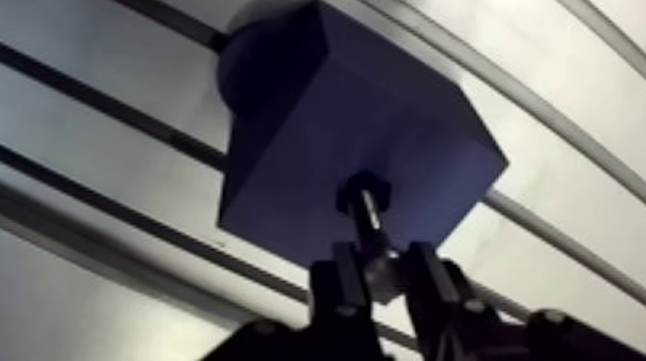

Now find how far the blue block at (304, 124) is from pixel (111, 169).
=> About 125 millimeters
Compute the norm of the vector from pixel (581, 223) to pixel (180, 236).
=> About 210 millimeters
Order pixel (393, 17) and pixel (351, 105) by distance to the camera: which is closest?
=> Pixel (351, 105)
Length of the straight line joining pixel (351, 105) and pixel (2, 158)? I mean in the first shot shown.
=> About 183 millimeters
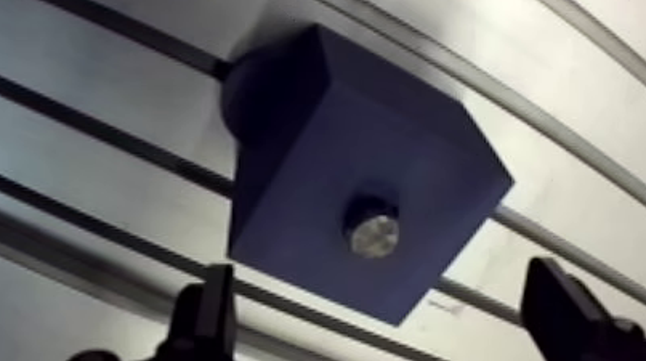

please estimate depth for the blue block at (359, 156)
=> About 196 millimeters
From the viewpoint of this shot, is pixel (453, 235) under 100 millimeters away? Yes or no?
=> No
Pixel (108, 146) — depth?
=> About 265 millimeters
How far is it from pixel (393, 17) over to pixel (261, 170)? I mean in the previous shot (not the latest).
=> About 97 millimeters
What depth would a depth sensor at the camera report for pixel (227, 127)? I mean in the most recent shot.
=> About 251 millimeters
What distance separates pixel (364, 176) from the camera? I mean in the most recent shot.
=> About 200 millimeters
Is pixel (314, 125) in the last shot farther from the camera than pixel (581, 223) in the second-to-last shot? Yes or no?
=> No
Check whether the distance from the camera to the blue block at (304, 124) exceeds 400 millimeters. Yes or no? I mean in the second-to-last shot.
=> No
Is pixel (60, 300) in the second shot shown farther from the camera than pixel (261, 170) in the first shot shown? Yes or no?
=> Yes
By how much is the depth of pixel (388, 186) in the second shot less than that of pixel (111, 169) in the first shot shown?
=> 74 millimeters
